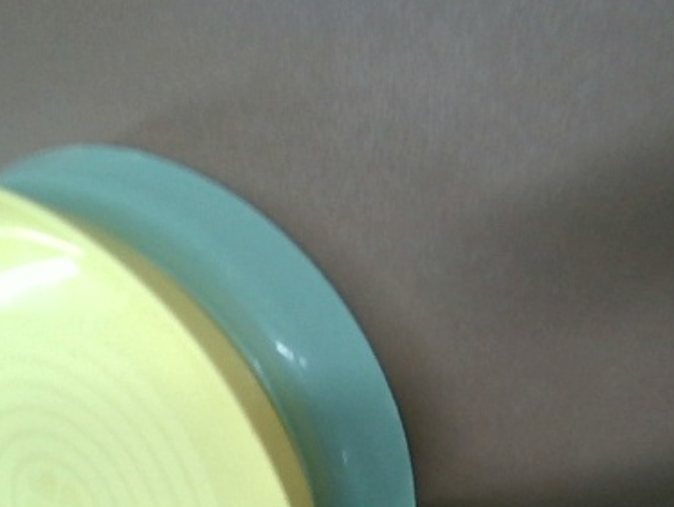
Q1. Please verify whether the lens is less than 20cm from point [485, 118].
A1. Yes.

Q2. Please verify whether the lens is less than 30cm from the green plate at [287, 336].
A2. Yes.

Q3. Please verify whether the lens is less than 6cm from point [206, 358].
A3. No.

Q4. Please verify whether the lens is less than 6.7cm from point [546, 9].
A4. No.

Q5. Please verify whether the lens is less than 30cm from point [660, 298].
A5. Yes.

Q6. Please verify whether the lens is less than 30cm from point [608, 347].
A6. Yes.

